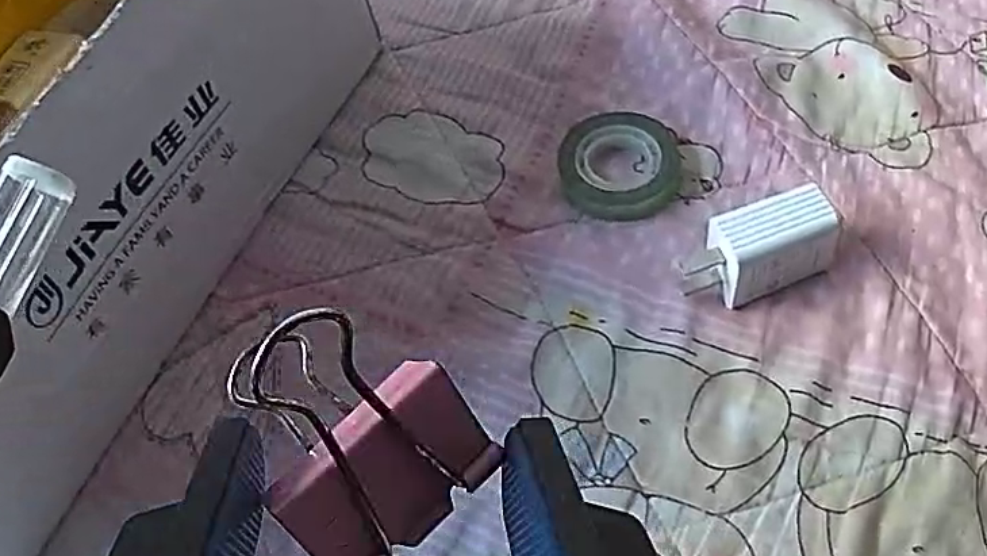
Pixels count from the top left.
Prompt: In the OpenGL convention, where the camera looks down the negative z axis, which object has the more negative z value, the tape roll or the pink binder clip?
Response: the tape roll

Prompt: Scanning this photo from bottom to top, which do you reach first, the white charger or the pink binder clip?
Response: the pink binder clip

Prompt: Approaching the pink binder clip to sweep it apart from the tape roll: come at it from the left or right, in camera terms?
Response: right

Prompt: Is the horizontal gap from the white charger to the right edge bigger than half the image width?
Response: no

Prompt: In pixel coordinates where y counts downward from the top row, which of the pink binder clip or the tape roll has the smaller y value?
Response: the tape roll

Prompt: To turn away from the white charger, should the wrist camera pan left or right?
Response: left

